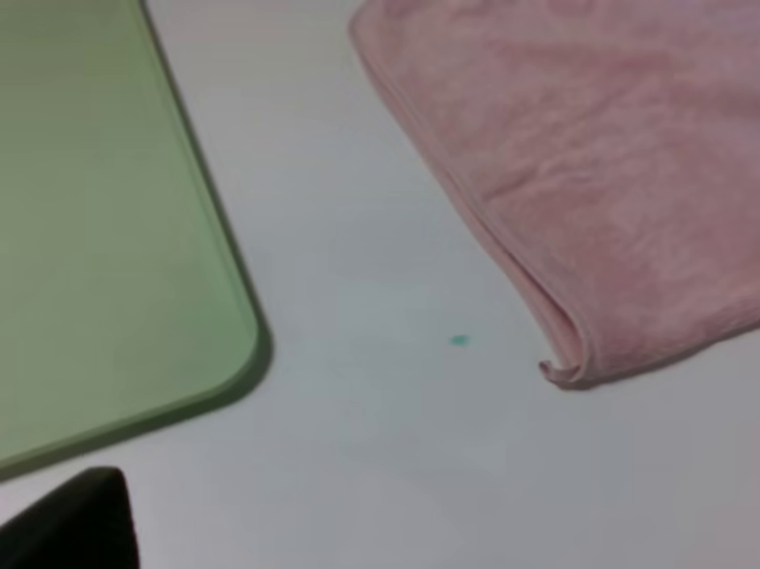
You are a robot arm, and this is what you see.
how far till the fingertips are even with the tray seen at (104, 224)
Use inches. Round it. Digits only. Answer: 13
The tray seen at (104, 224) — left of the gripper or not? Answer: yes
